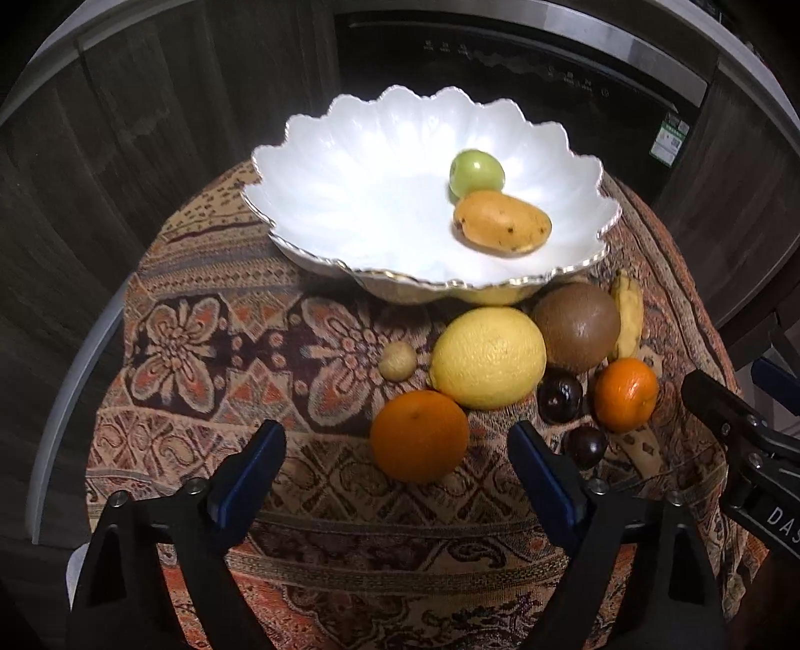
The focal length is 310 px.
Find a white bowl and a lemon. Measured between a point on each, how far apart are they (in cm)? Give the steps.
White bowl: pixel (351, 197), depth ≈ 24.7 cm
Lemon: pixel (487, 359), depth ≈ 13.7 cm
Offset across the image ≈ 15.6 cm
Depth offset = 24.7 - 13.7 = 11.0 cm
Straight-line distance = √(offset across the image² + depth offset²) = √(15.6² + 11.0²) = 19.1 cm
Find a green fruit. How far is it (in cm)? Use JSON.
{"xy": [473, 170], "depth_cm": 21.2}
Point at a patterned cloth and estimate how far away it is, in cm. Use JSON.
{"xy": [348, 556], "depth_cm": 13.0}
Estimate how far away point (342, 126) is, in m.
0.250
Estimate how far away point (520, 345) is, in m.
0.138
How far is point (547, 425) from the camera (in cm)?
16.4
